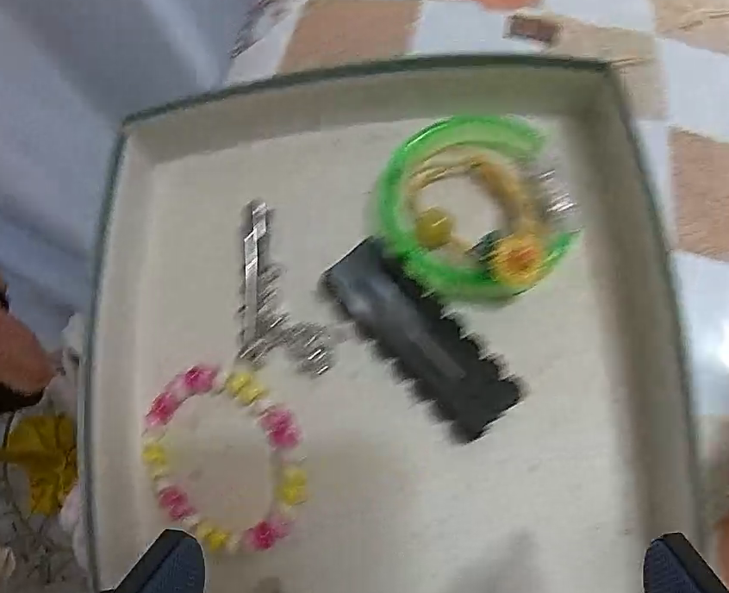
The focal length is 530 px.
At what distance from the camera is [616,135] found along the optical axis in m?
0.19

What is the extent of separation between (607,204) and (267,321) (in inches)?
5.66

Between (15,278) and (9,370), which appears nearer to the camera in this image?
(9,370)

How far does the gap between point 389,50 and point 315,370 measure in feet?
0.53

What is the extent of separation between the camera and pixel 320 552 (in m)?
0.17

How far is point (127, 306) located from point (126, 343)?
1.6 cm

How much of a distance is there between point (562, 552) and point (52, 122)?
541 mm

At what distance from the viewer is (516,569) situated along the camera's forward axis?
0.16 m

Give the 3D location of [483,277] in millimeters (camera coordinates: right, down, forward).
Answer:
(41, -7, 183)

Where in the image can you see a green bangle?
[477, 208]

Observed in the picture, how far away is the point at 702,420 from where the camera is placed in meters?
0.17

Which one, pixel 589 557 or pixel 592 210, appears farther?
pixel 592 210

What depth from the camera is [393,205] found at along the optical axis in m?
0.20

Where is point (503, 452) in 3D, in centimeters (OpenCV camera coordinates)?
(4.8, 5.4, 17.6)

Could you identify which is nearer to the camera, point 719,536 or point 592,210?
point 719,536

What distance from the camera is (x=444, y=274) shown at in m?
0.19

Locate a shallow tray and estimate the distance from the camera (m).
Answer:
[662, 276], 0.161 m

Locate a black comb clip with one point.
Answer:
[426, 336]

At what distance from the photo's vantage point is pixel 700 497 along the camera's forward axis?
0.436 feet

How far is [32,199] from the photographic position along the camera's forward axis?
455 millimetres
